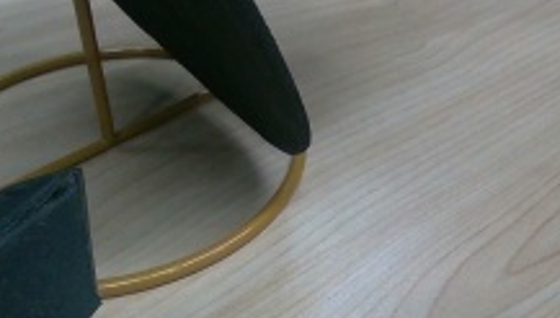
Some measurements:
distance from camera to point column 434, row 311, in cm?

About 17.1 centimeters from the camera.

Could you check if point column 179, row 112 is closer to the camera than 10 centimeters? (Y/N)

N.

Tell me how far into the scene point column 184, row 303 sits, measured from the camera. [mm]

About 175 millimeters from the camera.

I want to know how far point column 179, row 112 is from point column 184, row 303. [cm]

~10.6 centimeters

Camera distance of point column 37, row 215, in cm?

I'd say 7.7 centimeters.

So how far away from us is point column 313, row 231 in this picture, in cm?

19.9 centimeters from the camera.

